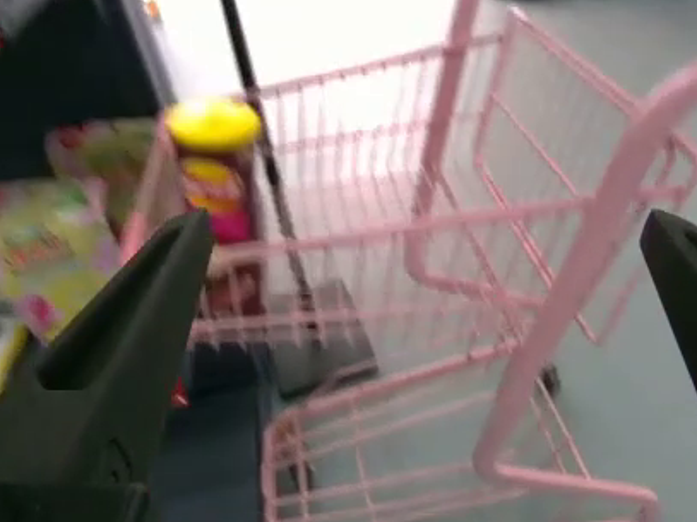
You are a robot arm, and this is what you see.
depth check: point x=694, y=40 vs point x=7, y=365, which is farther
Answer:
Point x=694, y=40.
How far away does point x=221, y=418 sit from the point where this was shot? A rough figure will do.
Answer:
1056 mm.
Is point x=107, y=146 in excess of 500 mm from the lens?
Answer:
Yes.
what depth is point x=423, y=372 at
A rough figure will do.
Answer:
1096 mm.
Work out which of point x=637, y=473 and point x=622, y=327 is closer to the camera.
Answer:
Point x=637, y=473.
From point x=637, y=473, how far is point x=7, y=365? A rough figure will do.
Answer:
1008 mm.
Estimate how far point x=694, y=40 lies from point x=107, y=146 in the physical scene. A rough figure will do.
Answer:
2683 mm.
